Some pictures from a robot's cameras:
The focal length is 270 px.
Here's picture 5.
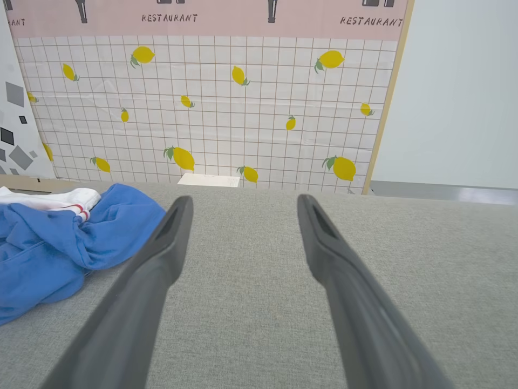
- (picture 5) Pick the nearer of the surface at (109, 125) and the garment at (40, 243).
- Going with the garment at (40, 243).
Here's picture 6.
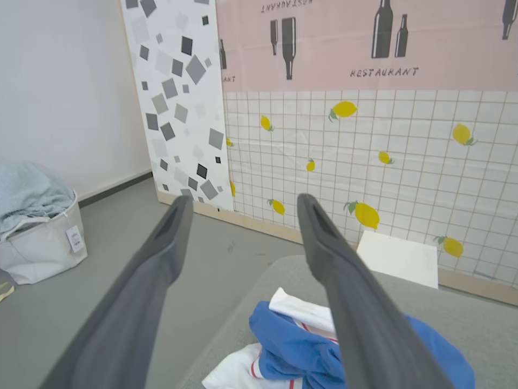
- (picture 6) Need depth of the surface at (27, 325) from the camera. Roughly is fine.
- Around 78 cm.
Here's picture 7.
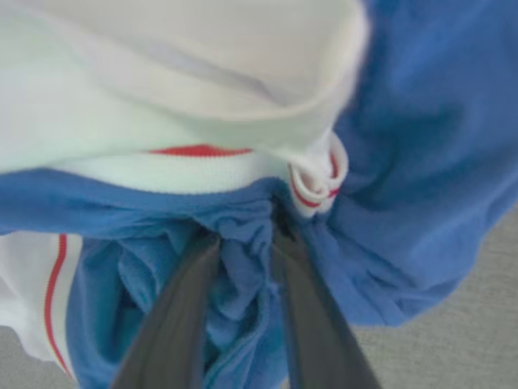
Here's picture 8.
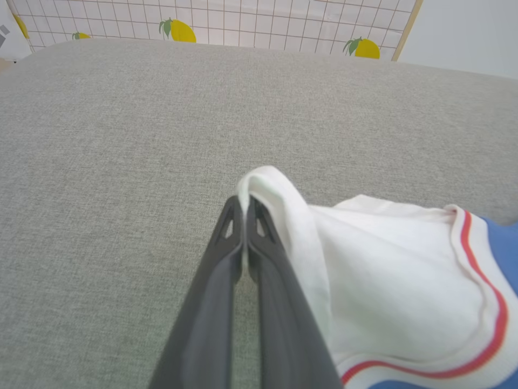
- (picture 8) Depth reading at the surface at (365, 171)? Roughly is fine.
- 20 cm.
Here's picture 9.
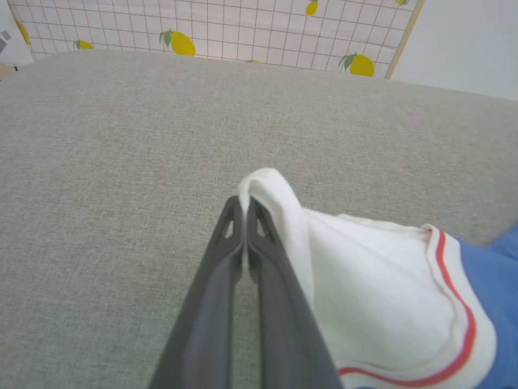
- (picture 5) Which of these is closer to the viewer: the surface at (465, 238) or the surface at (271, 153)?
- The surface at (465, 238), I think.
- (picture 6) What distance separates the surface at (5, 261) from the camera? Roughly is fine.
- Roughly 85 cm.
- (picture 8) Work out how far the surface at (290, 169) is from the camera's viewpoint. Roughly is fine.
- Looks like 19 cm.
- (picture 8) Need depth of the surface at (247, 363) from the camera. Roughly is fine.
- Somewhere near 12 cm.
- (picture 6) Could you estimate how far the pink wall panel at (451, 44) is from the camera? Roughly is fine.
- Around 66 cm.
